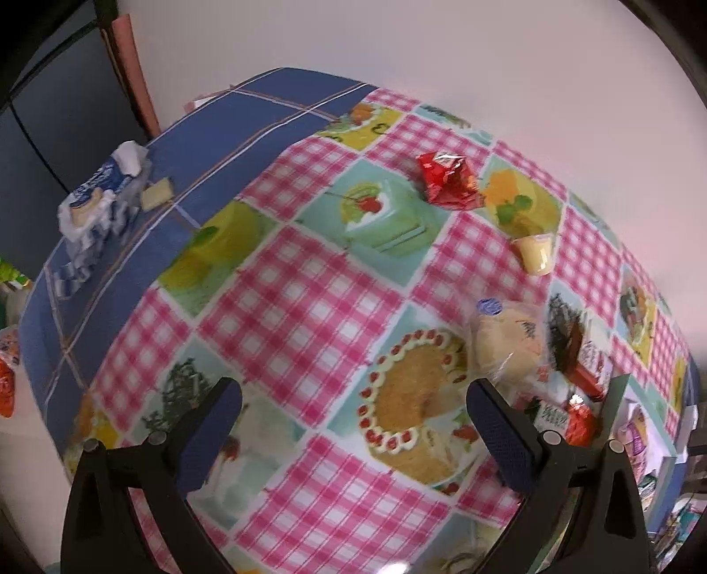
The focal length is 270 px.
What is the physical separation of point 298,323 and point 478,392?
0.460ft

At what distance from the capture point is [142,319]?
0.625ft

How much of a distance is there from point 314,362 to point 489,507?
190 mm

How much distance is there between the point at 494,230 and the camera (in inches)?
9.68

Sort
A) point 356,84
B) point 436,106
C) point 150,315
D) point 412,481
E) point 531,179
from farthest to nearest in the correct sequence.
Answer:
point 356,84
point 436,106
point 531,179
point 150,315
point 412,481

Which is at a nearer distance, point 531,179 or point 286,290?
point 286,290

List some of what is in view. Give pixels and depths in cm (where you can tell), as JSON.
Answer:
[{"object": "blue cloth", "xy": [248, 128], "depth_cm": 29.1}, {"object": "jelly cup", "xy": [537, 254], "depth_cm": 20.7}, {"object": "bun", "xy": [508, 345], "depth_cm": 15.5}, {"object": "blue-white tissue pack", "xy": [102, 208]}]

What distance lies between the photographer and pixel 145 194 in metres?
0.228

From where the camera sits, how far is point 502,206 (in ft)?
0.842

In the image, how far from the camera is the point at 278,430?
171mm

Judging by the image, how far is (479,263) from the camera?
0.230 m

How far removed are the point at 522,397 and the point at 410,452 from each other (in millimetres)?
105

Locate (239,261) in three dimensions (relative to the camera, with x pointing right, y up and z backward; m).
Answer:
(-0.096, 0.036, -0.216)

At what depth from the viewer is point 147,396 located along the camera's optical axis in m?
0.167

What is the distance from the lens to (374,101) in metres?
0.316

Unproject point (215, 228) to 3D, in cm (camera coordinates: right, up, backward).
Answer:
(-13.0, 7.1, -22.8)

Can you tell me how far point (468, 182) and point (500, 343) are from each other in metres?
0.138

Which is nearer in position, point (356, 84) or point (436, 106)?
point (436, 106)
